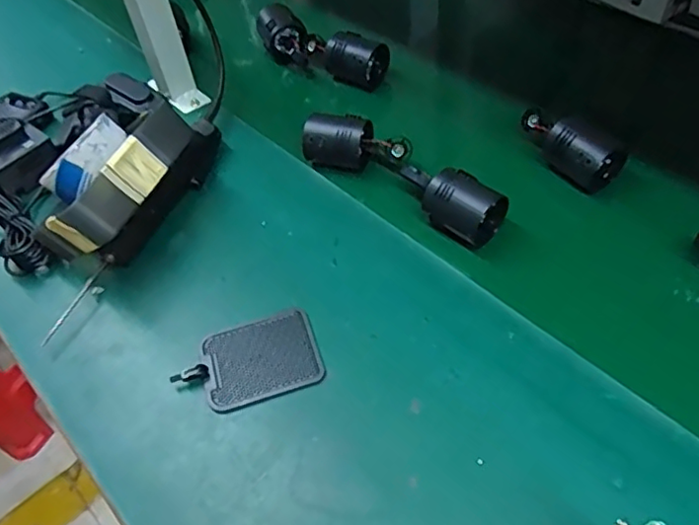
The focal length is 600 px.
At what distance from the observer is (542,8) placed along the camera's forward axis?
100.4 cm

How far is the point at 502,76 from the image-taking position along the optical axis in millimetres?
1117

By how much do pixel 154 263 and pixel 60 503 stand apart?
89.0 centimetres

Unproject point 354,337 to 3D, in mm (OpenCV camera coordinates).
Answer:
(5, 65, 524)

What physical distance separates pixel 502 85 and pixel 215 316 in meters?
0.797

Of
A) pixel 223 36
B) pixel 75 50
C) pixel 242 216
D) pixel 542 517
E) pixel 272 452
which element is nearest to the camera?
pixel 542 517

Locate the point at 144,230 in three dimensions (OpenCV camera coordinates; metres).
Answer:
(-0.211, -0.033, 0.618)

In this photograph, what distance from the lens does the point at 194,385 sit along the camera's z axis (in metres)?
0.512

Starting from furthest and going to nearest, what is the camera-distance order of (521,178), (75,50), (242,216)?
(521,178) > (75,50) > (242,216)

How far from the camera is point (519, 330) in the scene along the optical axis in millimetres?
517

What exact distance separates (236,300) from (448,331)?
198 millimetres

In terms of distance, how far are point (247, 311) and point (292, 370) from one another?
3.17 inches

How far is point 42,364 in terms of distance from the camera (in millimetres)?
528

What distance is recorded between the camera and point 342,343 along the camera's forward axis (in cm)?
52.0

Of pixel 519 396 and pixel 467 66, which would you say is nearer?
pixel 519 396

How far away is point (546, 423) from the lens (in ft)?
1.528

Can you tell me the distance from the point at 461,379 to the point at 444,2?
854 millimetres

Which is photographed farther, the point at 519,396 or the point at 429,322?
the point at 429,322

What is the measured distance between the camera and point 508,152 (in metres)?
1.122

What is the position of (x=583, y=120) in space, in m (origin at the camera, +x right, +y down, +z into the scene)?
(0.401, -0.242, 1.023)

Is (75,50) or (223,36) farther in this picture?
(223,36)

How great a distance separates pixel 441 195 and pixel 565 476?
269mm

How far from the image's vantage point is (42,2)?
2.969 feet
